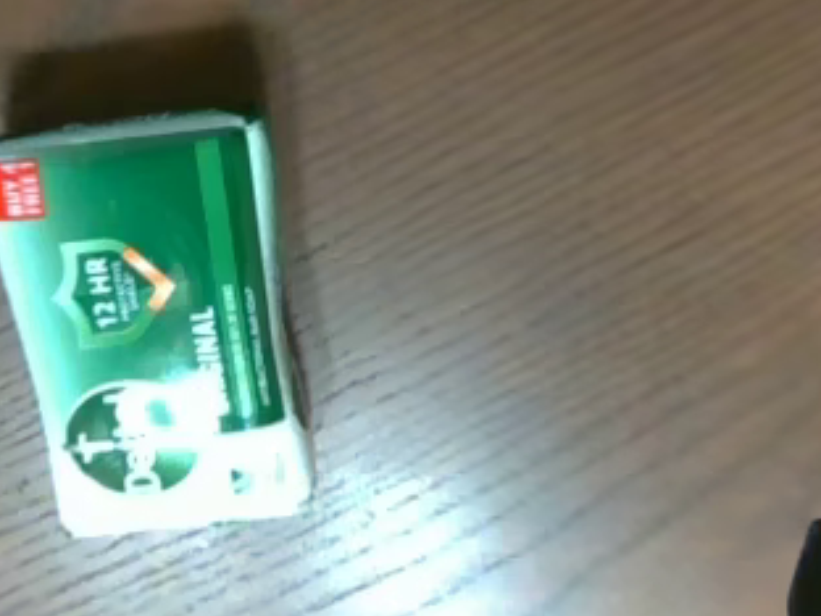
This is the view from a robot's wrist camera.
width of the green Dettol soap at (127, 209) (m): 0.05
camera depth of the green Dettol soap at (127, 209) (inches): 6
